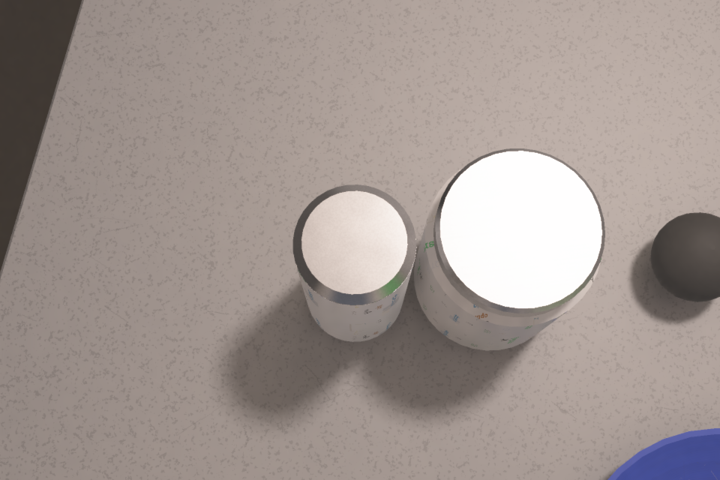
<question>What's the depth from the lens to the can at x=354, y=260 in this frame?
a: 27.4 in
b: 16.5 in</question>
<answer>b: 16.5 in</answer>
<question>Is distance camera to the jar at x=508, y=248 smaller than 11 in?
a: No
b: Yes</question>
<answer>a: No</answer>
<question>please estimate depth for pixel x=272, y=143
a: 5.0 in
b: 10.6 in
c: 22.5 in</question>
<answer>c: 22.5 in</answer>
